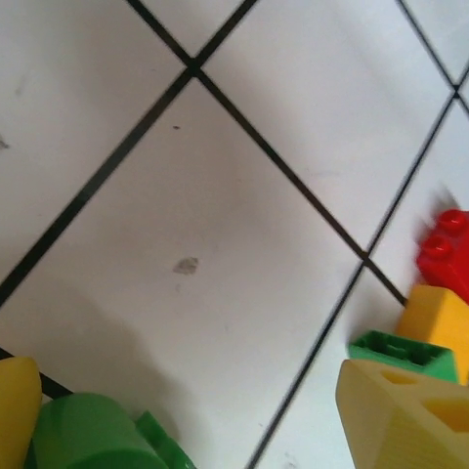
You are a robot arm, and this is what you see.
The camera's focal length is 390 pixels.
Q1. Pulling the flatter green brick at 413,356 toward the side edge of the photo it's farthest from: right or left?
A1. left

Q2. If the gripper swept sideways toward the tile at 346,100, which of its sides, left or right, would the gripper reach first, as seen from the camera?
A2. left

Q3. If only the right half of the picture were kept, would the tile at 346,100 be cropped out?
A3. no

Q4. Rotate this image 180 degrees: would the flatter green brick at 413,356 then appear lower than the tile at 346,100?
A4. no

